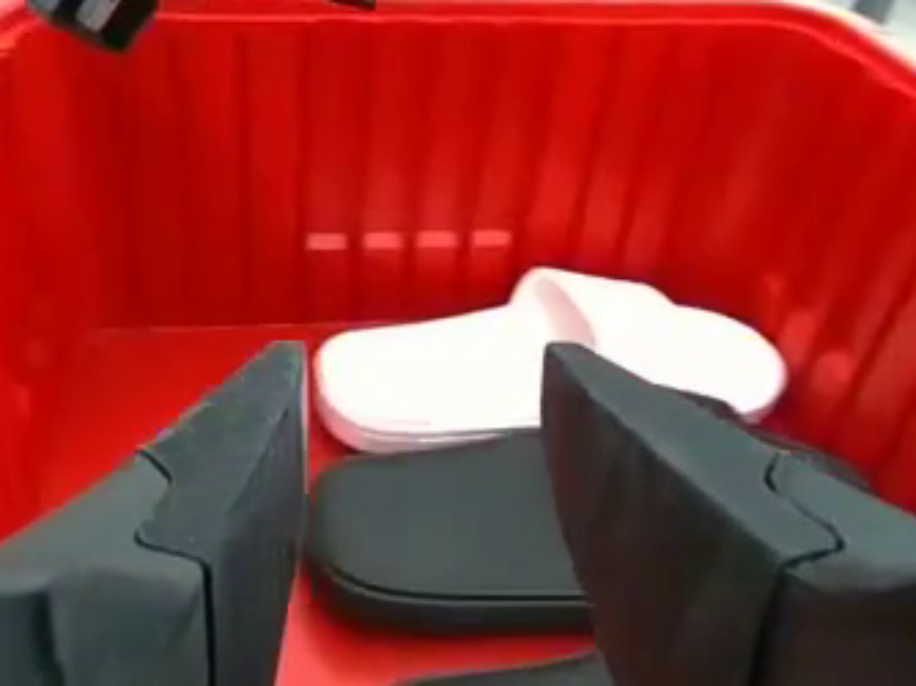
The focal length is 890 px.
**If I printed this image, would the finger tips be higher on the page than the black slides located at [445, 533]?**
yes

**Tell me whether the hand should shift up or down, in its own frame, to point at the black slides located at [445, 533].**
down

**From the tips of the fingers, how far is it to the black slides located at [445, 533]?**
about 0.285 meters

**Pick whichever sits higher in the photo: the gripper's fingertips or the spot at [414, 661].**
the gripper's fingertips

